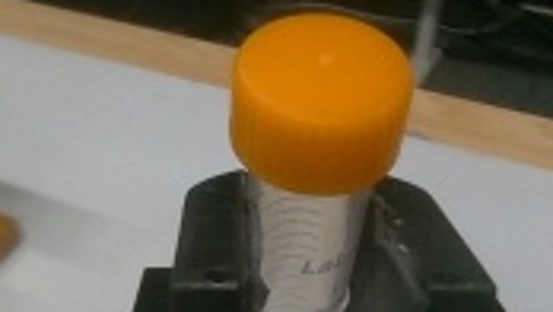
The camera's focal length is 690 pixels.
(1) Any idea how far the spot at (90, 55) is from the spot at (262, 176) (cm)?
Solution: 52.8 centimetres.
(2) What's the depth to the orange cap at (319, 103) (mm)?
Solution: 62 millimetres.
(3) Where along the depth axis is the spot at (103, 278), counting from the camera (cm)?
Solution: 33.6 centimetres.
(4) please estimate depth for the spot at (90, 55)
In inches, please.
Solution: 22.3 inches.
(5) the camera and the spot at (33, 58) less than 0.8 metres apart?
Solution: Yes.
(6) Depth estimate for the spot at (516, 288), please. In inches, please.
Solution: 13.6 inches.
